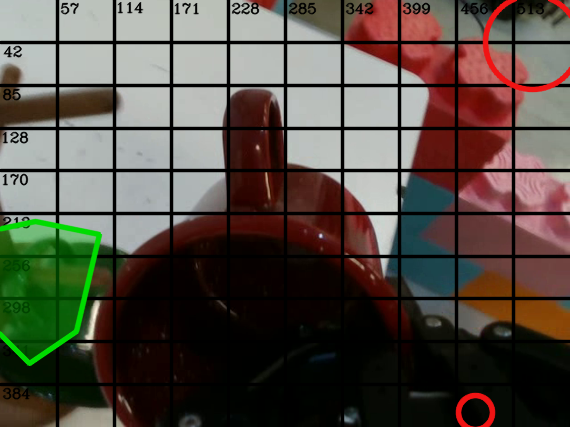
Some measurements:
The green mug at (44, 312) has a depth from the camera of 29.7cm.
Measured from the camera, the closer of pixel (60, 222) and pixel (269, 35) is pixel (60, 222).
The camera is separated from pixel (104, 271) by 28.5cm.
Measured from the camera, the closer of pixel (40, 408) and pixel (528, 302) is pixel (40, 408).
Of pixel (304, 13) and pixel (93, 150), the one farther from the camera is pixel (304, 13).
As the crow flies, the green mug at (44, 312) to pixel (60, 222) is 19.1cm.
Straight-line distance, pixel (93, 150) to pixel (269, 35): 26.5cm.
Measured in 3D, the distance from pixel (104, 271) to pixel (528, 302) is 104.0cm.
